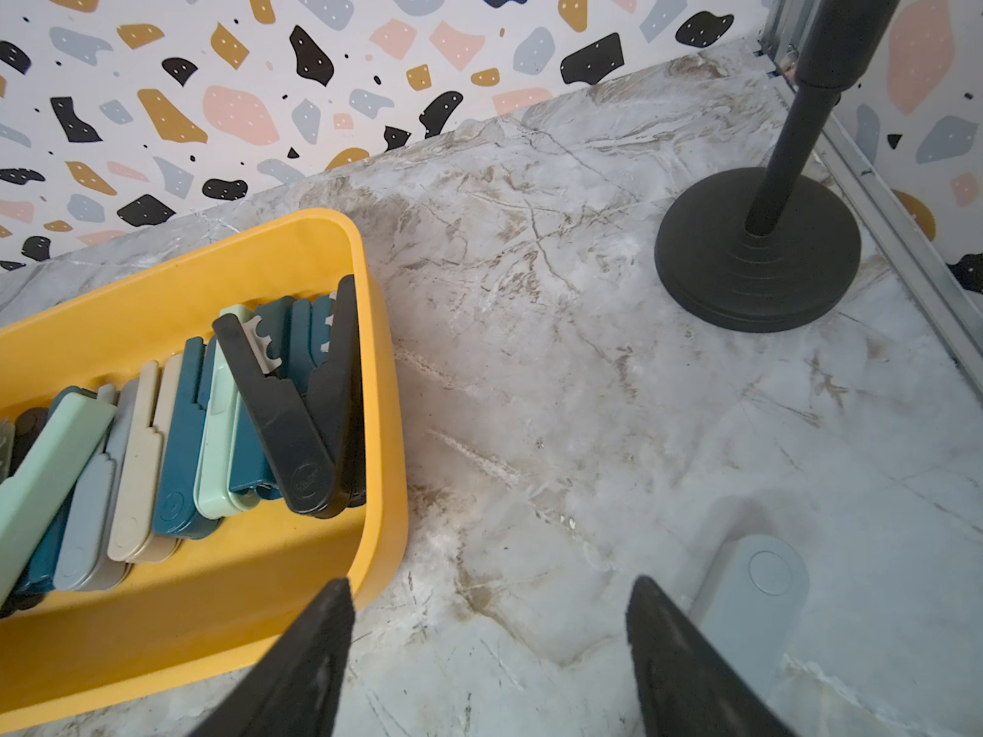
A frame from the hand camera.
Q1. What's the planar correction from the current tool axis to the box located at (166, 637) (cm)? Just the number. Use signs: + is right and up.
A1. -20.7, -17.1

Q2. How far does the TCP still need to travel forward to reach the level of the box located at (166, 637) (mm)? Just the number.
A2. 97

